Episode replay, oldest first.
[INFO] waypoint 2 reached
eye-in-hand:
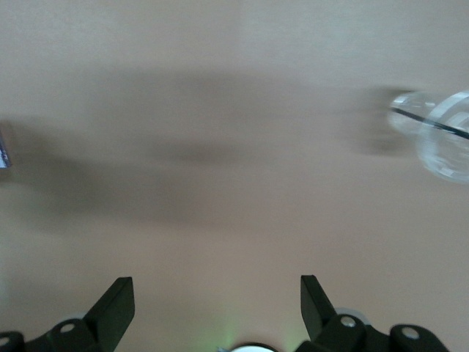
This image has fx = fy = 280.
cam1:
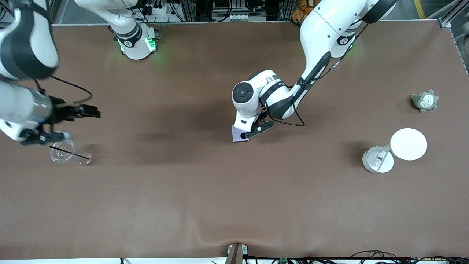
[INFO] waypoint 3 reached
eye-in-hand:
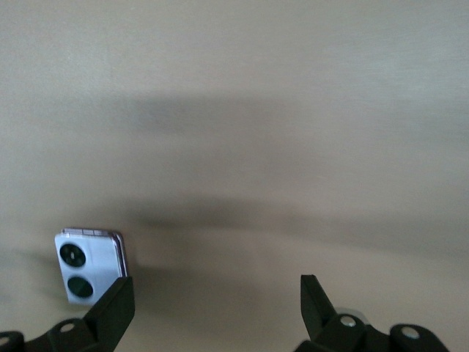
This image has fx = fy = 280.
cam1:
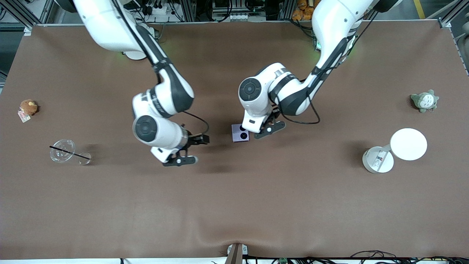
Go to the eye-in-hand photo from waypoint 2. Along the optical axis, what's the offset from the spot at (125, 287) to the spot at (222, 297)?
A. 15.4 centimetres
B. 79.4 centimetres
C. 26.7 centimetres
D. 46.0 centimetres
D. 46.0 centimetres
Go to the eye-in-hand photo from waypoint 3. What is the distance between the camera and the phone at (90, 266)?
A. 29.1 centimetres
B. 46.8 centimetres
A. 29.1 centimetres
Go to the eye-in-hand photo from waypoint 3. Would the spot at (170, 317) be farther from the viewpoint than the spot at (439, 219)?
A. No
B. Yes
B. Yes
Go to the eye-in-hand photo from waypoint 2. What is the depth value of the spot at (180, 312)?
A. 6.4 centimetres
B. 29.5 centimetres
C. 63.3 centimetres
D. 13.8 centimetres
C. 63.3 centimetres
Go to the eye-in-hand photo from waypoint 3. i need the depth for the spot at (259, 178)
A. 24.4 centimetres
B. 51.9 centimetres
A. 24.4 centimetres
